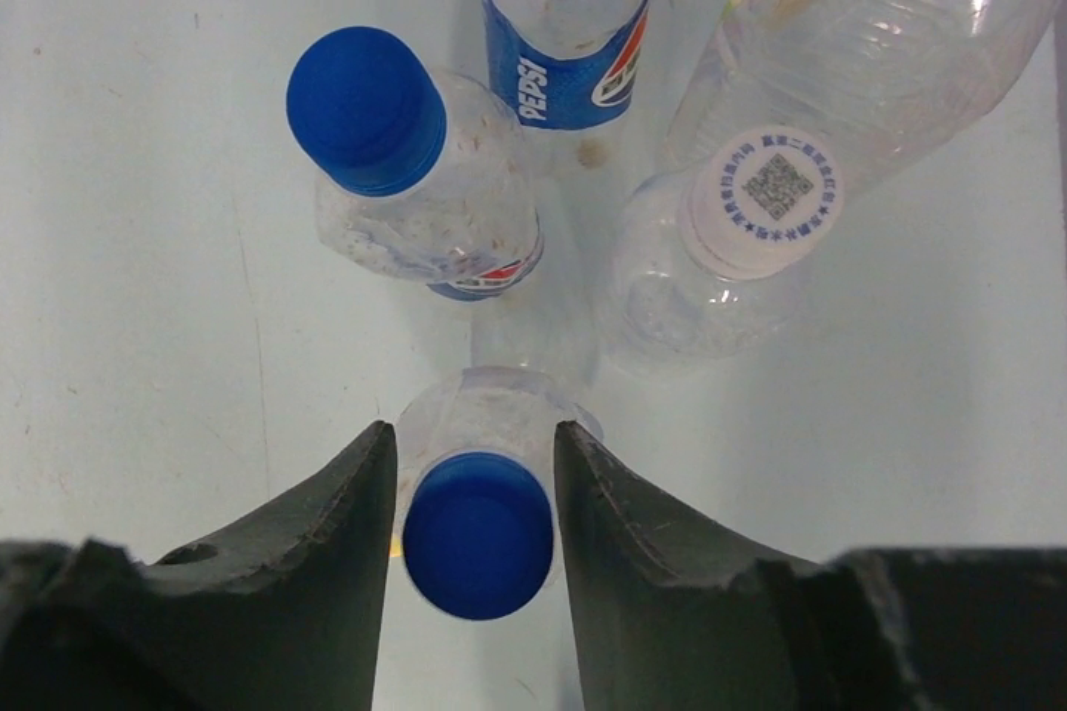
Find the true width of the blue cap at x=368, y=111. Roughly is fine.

roughly 3 centimeters

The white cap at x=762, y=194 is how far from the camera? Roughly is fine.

Roughly 14 centimeters.

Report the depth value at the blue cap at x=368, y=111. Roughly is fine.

Close to 12 centimeters.

